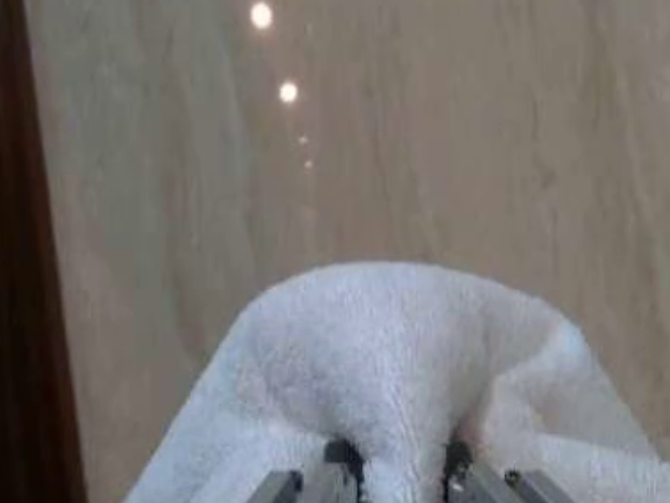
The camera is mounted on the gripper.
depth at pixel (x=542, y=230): 49.0 cm
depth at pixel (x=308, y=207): 50.5 cm
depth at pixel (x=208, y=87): 51.9 cm
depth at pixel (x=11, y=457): 48.6 cm
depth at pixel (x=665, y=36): 49.0 cm
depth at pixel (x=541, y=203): 49.1 cm
